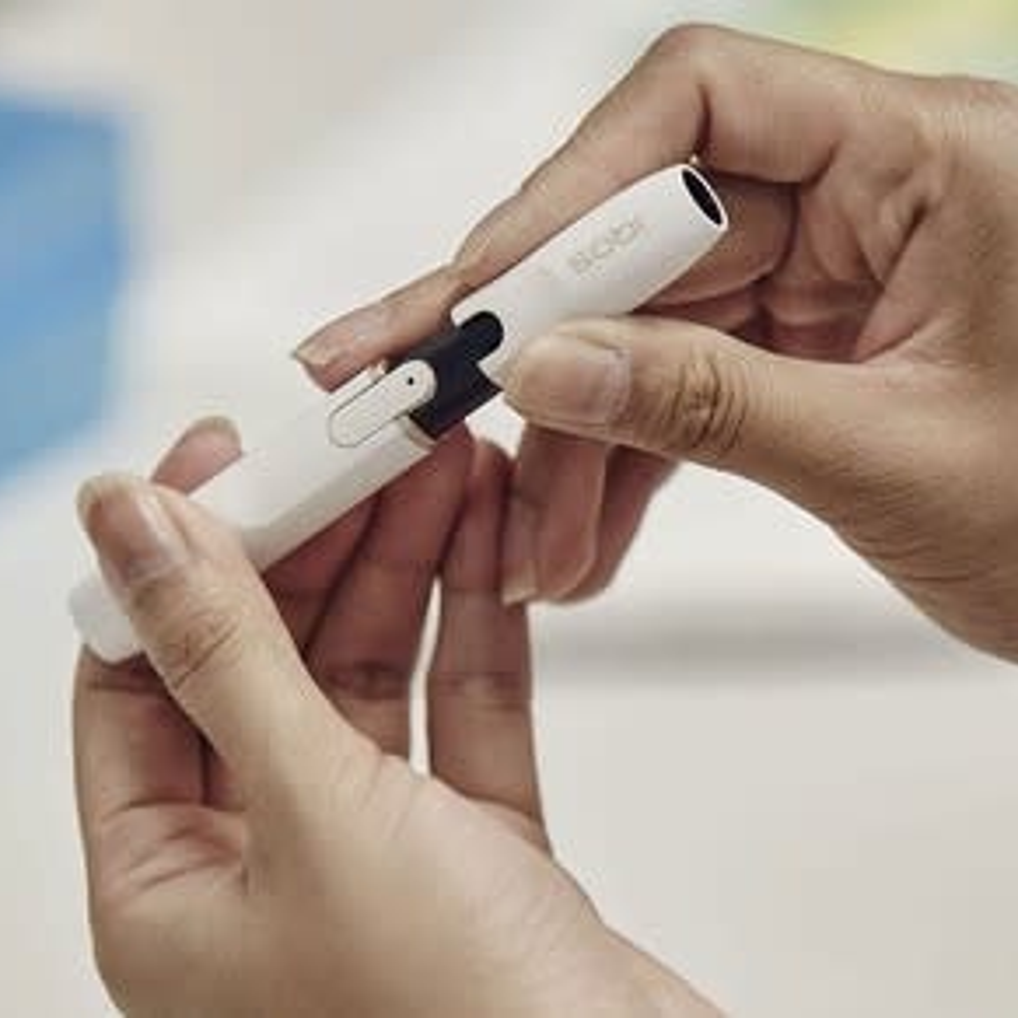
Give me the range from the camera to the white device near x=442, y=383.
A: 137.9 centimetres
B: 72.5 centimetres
B
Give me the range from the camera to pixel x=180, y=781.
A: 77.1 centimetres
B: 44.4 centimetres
A
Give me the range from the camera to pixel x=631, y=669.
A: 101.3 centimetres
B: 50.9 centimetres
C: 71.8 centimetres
A
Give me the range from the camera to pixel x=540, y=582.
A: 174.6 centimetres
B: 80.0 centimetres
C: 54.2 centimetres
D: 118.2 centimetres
B
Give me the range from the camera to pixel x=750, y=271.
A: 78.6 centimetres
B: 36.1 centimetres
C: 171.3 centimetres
A
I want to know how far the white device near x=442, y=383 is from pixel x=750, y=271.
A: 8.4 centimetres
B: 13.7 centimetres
A
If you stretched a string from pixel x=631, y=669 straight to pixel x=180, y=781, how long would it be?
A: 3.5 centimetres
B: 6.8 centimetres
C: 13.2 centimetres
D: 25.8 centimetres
D
